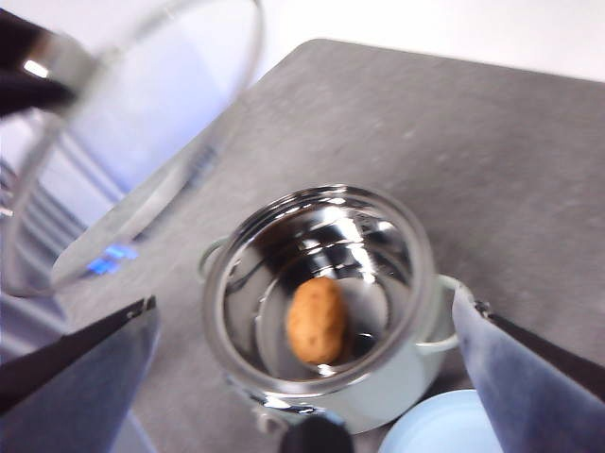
Quick question, how long is the potato seen at (x=316, y=323)? Reply in plain English. -> Roughly 0.085 metres at its longest.
Would the potato seen at (x=316, y=323) go between two walls 0.03 metres apart? -> Nope
